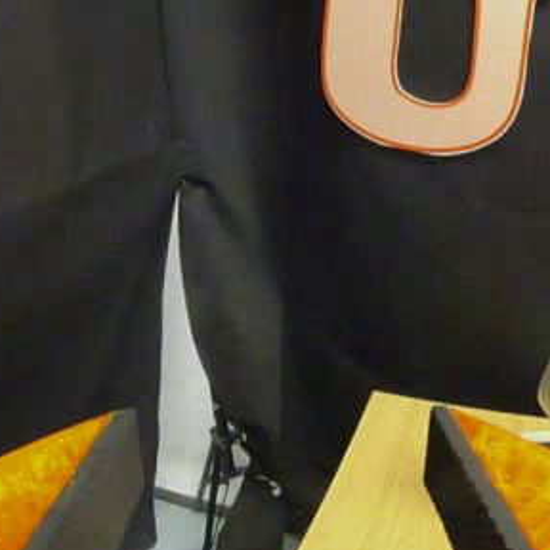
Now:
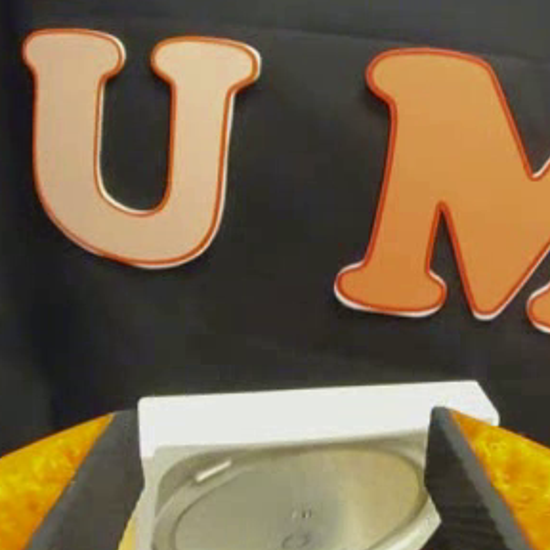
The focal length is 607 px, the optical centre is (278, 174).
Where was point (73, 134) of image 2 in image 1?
[369, 37]
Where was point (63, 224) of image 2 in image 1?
[351, 120]
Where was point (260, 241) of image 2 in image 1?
[541, 129]
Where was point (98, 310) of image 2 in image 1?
[371, 201]
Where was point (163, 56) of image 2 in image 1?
out of view
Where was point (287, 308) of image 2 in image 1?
out of view
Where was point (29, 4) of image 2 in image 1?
out of view
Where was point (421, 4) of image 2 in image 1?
out of view
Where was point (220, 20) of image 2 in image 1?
out of view
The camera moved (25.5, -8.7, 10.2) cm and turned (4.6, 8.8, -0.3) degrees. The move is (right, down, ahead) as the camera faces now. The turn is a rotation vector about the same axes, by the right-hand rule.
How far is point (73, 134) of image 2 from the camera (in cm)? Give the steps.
Match in image 1: (369, 37)
Lens distortion: too large to triangulate
Depth ≈ 71.7 cm
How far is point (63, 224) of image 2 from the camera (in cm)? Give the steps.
Match in image 1: (351, 120)
Lens distortion: too large to triangulate
Depth ≈ 74.4 cm
